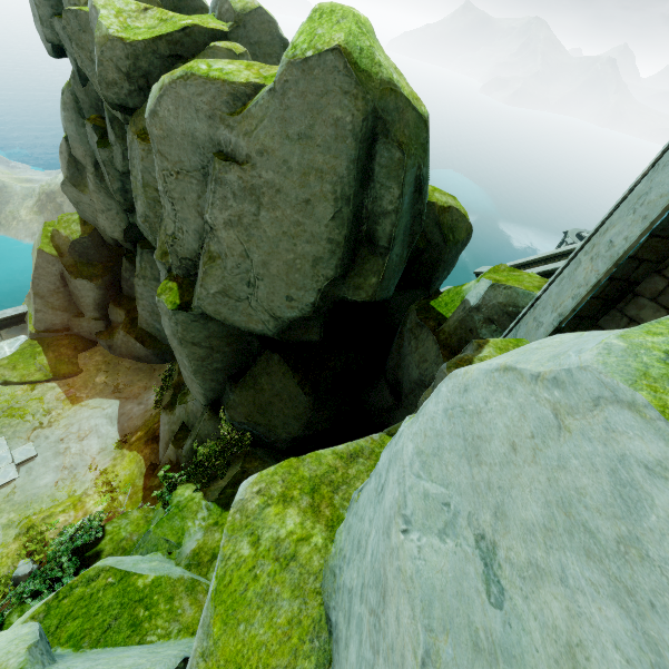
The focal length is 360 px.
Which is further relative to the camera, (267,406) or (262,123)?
(267,406)

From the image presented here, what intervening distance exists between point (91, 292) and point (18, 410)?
6.84 meters

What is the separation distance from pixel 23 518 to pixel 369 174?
60.5ft

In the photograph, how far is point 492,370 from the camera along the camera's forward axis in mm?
2323

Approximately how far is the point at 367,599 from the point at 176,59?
11.5 meters

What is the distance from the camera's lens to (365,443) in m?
4.64

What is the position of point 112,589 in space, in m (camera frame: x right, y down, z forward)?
(-3.72, 4.27, 6.01)

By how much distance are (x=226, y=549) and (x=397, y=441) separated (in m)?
1.95

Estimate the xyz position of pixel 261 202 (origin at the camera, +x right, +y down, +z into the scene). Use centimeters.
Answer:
(-126, -227, 605)

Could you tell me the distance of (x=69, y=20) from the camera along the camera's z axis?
9660 millimetres

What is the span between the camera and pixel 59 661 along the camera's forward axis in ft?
16.5

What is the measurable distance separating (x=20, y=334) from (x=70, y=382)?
230 inches

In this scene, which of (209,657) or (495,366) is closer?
(495,366)

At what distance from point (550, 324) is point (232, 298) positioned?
5841 mm

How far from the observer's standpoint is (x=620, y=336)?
5.94 feet

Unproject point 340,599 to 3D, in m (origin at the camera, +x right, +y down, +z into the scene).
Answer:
(0.04, 2.15, 2.93)

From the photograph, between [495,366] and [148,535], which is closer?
[495,366]

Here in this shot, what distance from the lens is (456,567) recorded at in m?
1.85

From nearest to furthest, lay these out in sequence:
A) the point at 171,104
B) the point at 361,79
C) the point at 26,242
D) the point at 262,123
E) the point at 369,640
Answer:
the point at 369,640
the point at 361,79
the point at 262,123
the point at 171,104
the point at 26,242

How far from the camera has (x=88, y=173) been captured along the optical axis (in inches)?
626

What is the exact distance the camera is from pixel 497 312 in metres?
7.05

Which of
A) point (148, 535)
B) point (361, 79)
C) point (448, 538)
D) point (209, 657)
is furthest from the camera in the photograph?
point (148, 535)

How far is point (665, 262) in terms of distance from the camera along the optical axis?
494cm
